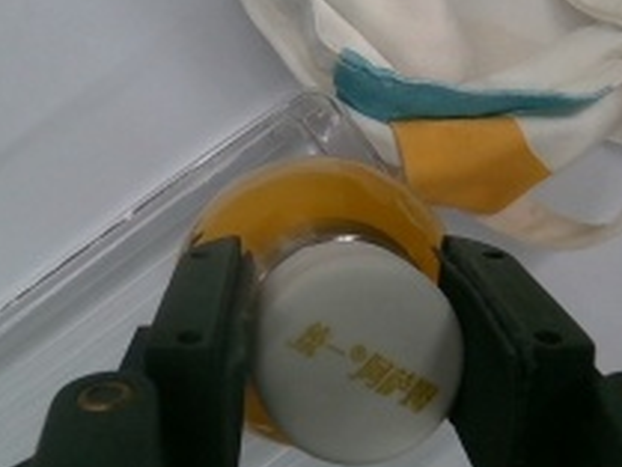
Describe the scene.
Two dark gripper jaws are around a bottle with a white cap and amber-coloured contents, seen from above. A clear plastic tray lies beneath it on a pale surface. A white fabric item with teal and orange patches is at the upper right.
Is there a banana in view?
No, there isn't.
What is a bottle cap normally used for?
It seals a bottle so the contents don't spill.
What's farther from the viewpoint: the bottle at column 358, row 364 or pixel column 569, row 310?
Looks like pixel column 569, row 310.
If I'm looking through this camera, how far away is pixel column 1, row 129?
It's roughly 275 mm from the lens.
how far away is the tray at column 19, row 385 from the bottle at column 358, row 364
About 244 mm.
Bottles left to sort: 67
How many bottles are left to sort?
There are 67 bottles left to sort.
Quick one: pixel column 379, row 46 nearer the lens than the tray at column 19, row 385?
yes
